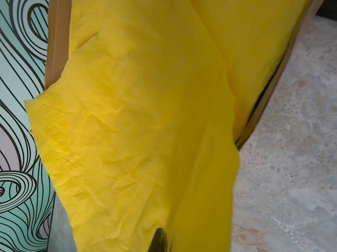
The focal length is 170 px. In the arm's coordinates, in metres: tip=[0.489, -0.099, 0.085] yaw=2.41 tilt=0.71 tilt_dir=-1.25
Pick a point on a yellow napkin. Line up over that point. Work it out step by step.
Yellow napkin: at (143, 123)
Spot straight below the gripper: (217, 190)
Error right in the picture ≈ -0.056 m
Error up in the picture ≈ 0.057 m
Picture right, in the arm's axes = (cos(yaw), sin(yaw)) = (cos(2.41), sin(2.41)) = (-0.744, 0.668)
Picture up, in the arm's axes = (-sin(yaw), cos(yaw)) = (-0.668, -0.744)
Move = error right × picture right + error up × picture up = -0.056 × (-0.744, 0.668) + 0.057 × (-0.668, -0.744) = (0.004, -0.080) m
New position = tip + move = (0.489, -0.099) + (0.004, -0.080) = (0.493, -0.179) m
Distance to move = √(0.004² + (-0.080)²) = 0.080 m
Lined up already (within 0.02 m)? 0.080 ≥ 0.02, so no
